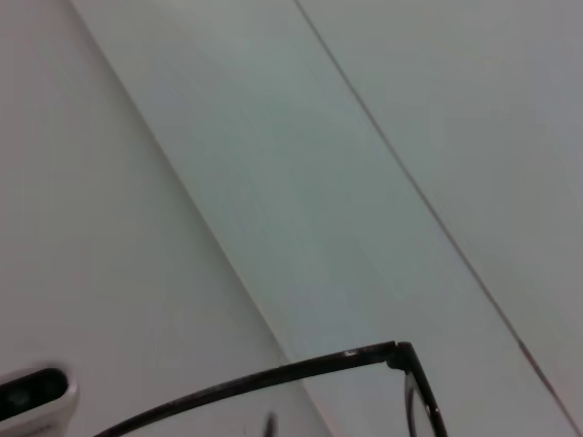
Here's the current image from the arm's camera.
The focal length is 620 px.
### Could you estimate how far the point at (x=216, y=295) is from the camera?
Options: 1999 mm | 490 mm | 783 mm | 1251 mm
783 mm

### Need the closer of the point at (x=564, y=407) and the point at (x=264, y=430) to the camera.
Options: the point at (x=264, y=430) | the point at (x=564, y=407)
the point at (x=564, y=407)

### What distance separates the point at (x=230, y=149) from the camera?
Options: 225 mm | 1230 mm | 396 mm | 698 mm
698 mm

